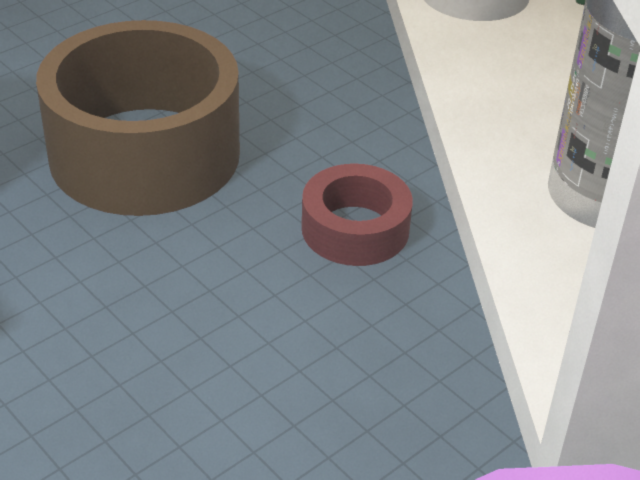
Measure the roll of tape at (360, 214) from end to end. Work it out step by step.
Physical size ≈ 4.8 cm
Endpoints: (302, 213), (410, 216)
Size in the image = √((410 - 302)² + (216 - 213)²) = 108 px
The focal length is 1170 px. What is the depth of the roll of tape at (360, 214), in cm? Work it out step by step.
Distance from the camera = focal length × physical size / size in the image = 1170 × 4.8 / 108 = 52.0 cm
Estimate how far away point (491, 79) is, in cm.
60.9
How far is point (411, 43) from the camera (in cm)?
63.3
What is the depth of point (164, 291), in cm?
50.9
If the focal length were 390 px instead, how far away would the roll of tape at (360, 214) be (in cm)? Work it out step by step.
Distance from the camera = focal length × physical size / size in the image = 390 × 4.8 / 108 = 17.3 cm
